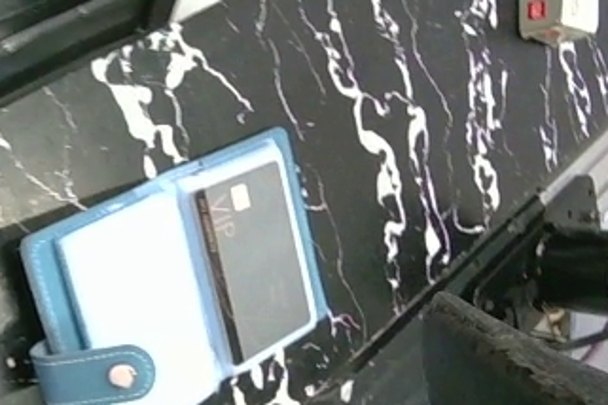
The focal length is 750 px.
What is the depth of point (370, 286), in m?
0.428
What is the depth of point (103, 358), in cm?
26.2
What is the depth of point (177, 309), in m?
0.318
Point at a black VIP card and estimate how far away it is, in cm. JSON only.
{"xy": [249, 228], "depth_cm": 34.6}
